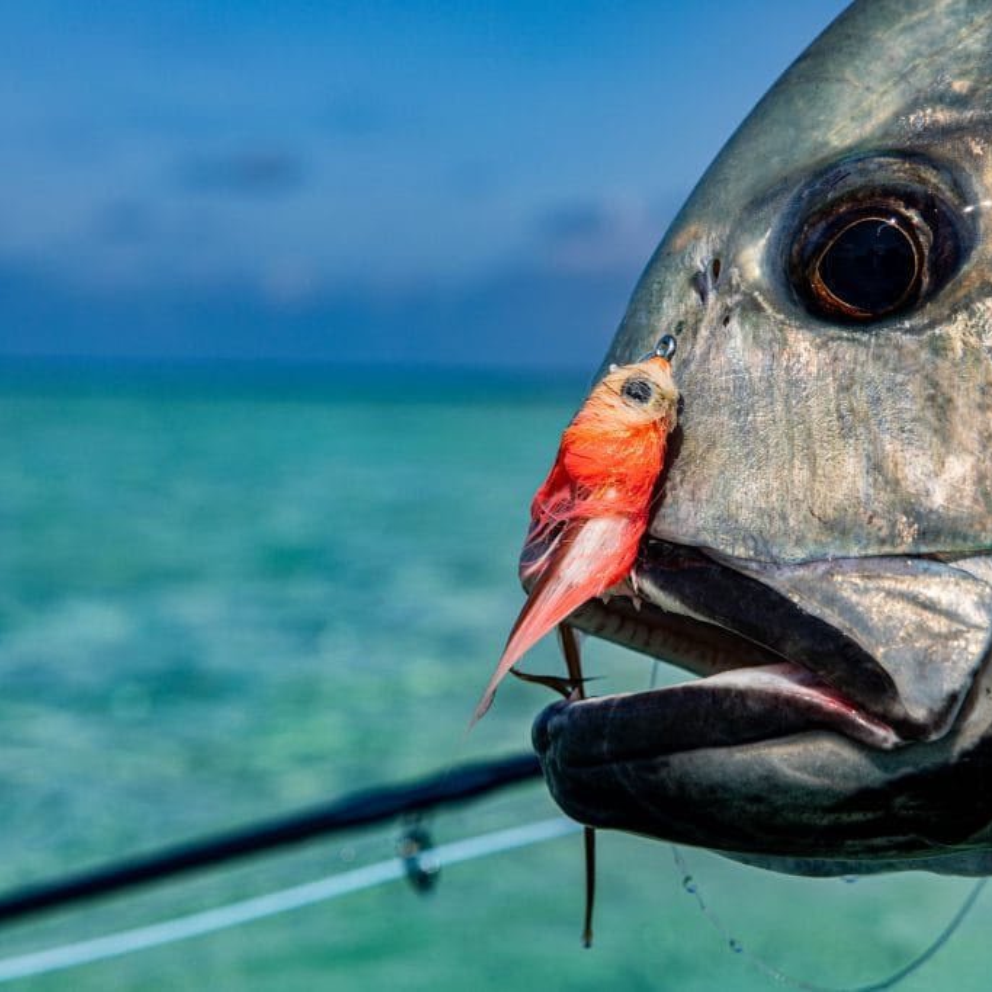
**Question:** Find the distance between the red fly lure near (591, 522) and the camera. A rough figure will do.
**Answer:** Depth: 18 inches.

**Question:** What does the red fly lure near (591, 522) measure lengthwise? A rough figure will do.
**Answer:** My estimate is 5 inches.

